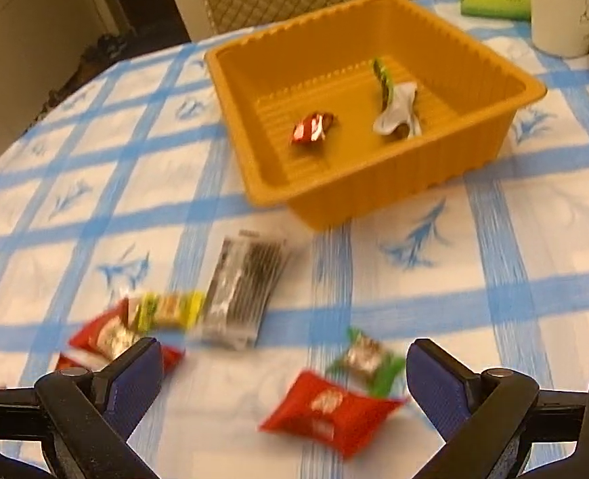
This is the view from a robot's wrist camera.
Input: What depth does the camera see the red pillow pack at pixel (331,411) at? Answer in millimetres. A rough figure will do.
Output: 240
Input: What's the extra depth of the spot at (50,54) beyond the tray at pixel (341,201)? Answer in millimetres. A rough figure will do.
Output: 2231
Input: is the spot at (386,28) behind the spot at (399,444) depth-wise
Output: Yes.
Input: Now find how far the tray at pixel (341,201) is from the spot at (485,194). Answer in millimetres. A rough figure will do.
Output: 108
